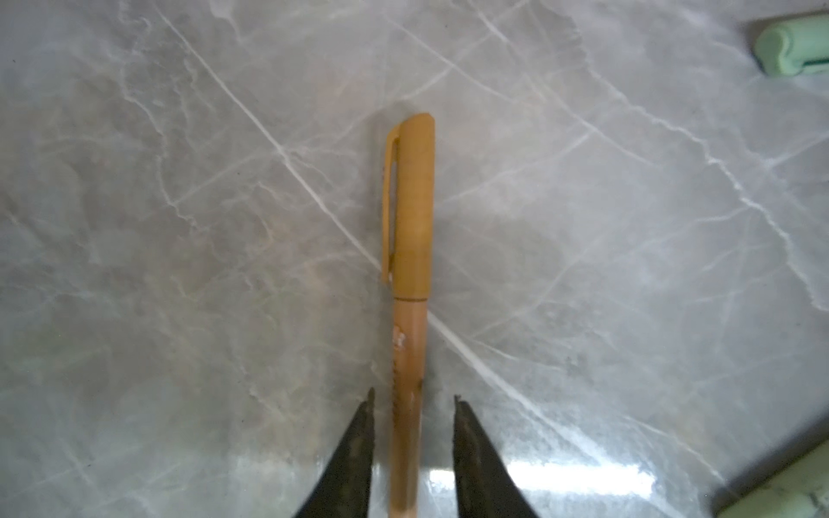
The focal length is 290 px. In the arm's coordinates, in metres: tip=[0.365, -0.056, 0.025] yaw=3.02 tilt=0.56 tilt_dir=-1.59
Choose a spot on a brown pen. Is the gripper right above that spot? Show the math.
Brown pen: at (411, 277)
Spot straight below the gripper: (411, 417)
Gap right in the picture ≈ 0.001 m
Gap up in the picture ≈ 0.044 m
Picture right, in the arm's axes = (cos(yaw), sin(yaw)) = (cos(3.02), sin(3.02)) = (-0.993, 0.121)
Picture up, in the arm's axes = (-sin(yaw), cos(yaw)) = (-0.121, -0.993)
Move = gap right × picture right + gap up × picture up = 0.001 × (-0.993, 0.121) + 0.044 × (-0.121, -0.993) = (-0.006, -0.044) m
Goal = tip + move = (0.365, -0.056) + (-0.006, -0.044) = (0.359, -0.100) m
Distance to move = √((-0.006)² + (-0.044)²) = 0.044 m
Lined up (within 0.02 m)? 0.044 ≥ 0.02, so no
